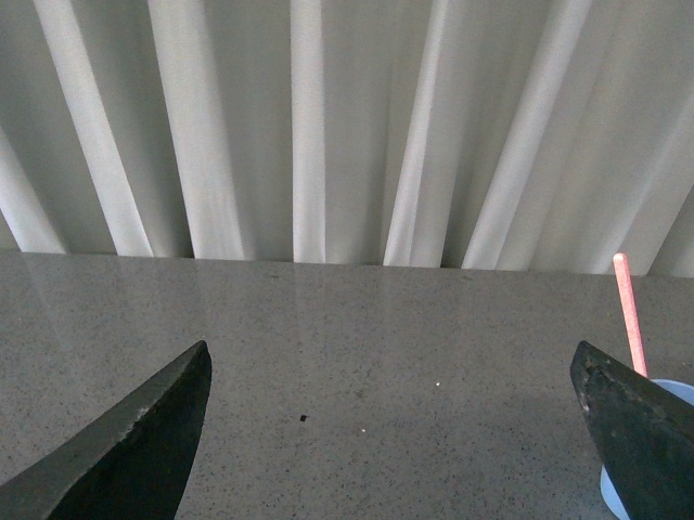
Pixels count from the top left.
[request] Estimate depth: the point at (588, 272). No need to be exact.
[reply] Maybe 66 cm.
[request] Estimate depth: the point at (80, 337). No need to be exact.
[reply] Maybe 51 cm.
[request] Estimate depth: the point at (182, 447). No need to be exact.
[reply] Maybe 9 cm.
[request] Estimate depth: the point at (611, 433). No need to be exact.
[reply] Maybe 9 cm.
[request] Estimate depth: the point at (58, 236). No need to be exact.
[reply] Maybe 66 cm.
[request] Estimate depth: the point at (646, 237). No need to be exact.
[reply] Maybe 61 cm.
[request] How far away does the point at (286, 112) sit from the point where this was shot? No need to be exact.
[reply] About 55 cm from the camera.
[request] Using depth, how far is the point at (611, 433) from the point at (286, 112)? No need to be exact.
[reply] Best guess: 54 cm.
